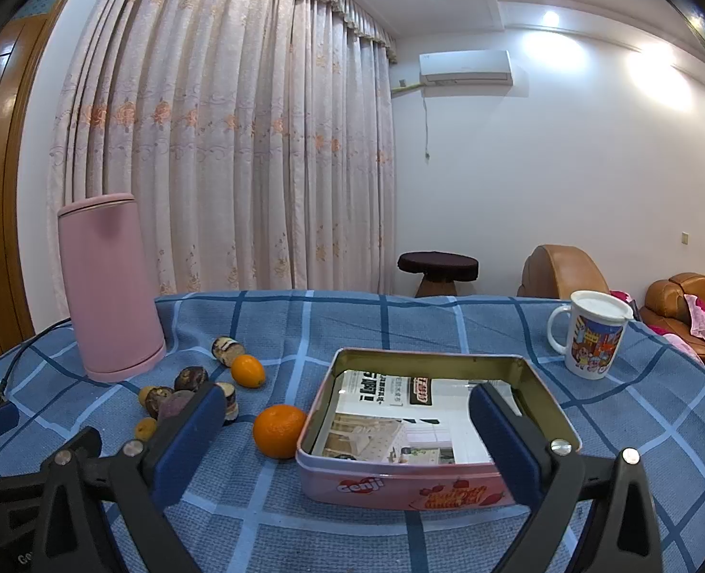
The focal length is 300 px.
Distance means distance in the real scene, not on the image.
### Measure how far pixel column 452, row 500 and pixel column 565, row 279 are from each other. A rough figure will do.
1266 mm

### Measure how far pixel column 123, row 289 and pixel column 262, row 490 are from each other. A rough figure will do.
282 mm

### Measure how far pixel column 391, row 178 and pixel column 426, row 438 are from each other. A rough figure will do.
2480 mm

